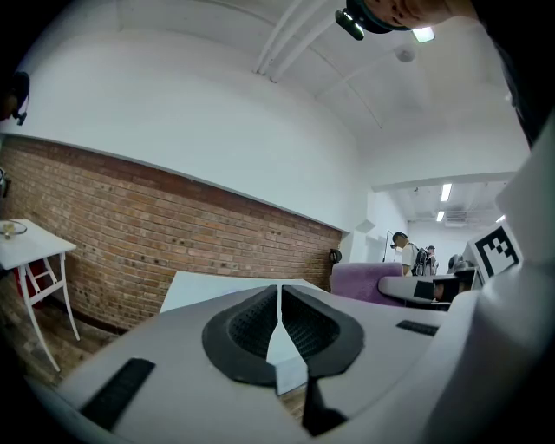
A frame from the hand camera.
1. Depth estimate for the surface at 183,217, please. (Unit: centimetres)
It's 81.2 centimetres away.
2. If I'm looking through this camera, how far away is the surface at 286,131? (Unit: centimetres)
Depth: 111.0 centimetres.
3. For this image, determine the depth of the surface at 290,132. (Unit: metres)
I'd say 1.134 metres.
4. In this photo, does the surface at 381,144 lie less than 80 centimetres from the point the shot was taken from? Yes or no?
No
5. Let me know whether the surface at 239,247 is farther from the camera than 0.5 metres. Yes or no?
Yes
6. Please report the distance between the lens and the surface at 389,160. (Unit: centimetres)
It's roughly 144.2 centimetres from the lens.
